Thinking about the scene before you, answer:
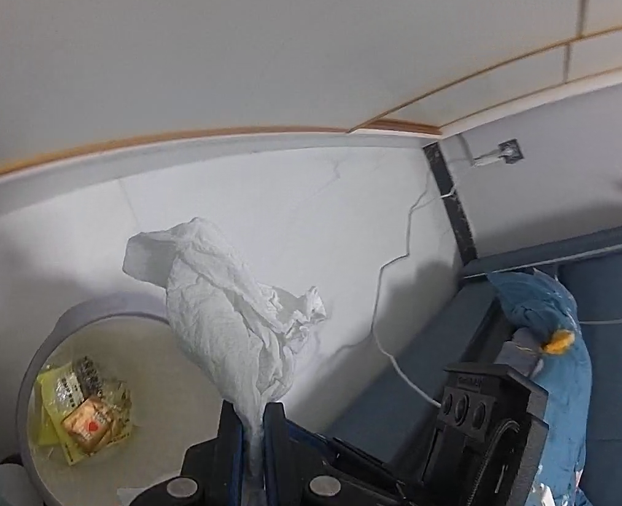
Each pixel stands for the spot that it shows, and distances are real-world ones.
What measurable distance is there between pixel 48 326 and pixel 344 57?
16.92 inches

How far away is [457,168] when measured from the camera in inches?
48.17

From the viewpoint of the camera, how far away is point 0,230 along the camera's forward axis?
0.312 metres

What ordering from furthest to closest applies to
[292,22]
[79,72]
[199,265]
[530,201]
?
[530,201] → [292,22] → [79,72] → [199,265]

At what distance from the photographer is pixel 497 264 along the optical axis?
1137 mm

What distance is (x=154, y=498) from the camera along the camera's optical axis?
0.061 m

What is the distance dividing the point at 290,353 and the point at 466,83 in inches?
27.47

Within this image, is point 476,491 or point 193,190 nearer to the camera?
point 476,491

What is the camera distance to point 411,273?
931 mm

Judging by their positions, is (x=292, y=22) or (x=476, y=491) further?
(x=292, y=22)

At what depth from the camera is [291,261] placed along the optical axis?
24.40 inches

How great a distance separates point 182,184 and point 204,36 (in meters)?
0.303

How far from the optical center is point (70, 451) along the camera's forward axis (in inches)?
10.81

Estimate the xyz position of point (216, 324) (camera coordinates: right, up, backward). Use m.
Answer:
(-0.030, -0.023, -0.115)

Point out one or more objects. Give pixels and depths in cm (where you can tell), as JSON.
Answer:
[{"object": "white cable", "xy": [406, 375]}, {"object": "crumpled white tissue", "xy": [233, 321], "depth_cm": 11.8}, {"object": "round white bin", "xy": [104, 310]}]

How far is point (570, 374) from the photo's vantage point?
1.526 ft

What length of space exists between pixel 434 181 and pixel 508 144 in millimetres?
302

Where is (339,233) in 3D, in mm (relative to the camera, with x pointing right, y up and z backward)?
(57, 38, -739)
